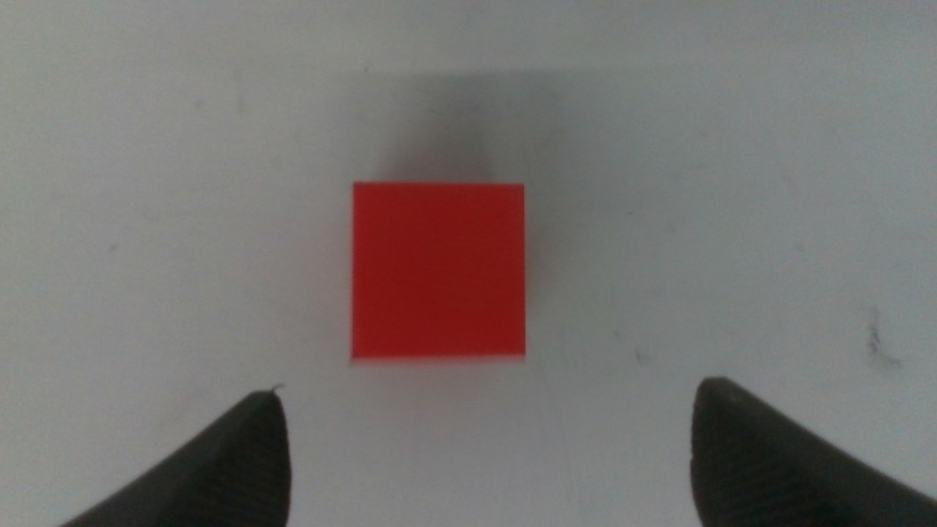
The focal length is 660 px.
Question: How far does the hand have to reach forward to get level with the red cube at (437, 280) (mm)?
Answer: Around 76 mm to go.

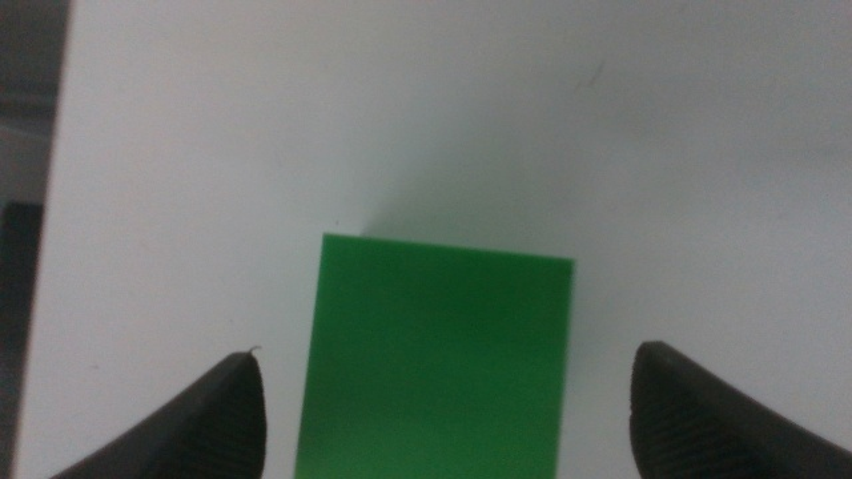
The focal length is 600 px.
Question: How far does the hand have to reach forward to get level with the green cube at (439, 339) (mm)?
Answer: Around 18 mm to go.

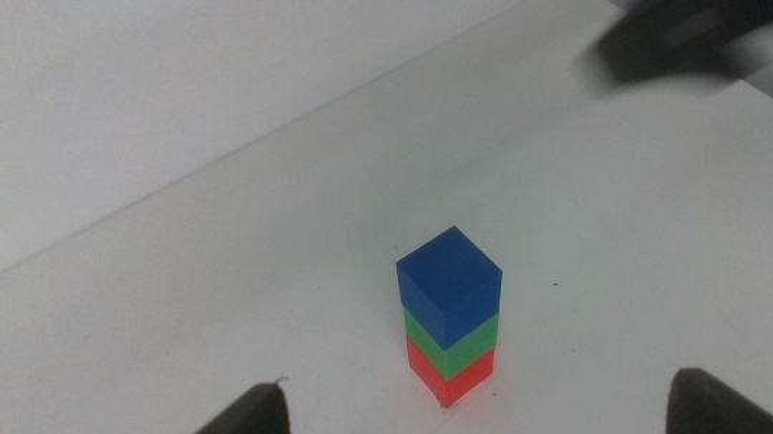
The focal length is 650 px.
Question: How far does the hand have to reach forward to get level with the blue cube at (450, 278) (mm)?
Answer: Around 286 mm to go.

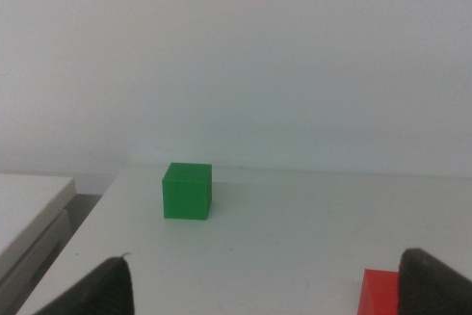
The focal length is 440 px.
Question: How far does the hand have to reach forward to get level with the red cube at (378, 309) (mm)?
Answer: Around 170 mm to go.

